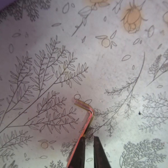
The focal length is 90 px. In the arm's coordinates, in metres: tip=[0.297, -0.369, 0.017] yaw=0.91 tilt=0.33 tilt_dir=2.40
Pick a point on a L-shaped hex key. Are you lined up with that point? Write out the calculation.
L-shaped hex key: pixel (90, 117)
Spot straight below the gripper: (89, 136)
Offset right in the picture ≈ 0.002 m
Offset up in the picture ≈ 0.020 m
Picture right, in the arm's axes = (cos(yaw), sin(yaw)) = (cos(0.91), sin(0.91)) = (0.614, 0.790)
Picture up, in the arm's axes = (-sin(yaw), cos(yaw)) = (-0.790, 0.614)
Move = offset right · picture right + offset up · picture up = 0.002 · (0.614, 0.790) + 0.020 · (-0.790, 0.614) = (-0.015, 0.014) m
New position = tip + move = (0.297, -0.369) + (-0.015, 0.014) = (0.282, -0.355) m
Distance to move = √((-0.015)² + 0.014²) = 0.021 m
Lined up (within 0.02 m)? 0.021 ≥ 0.02, so no
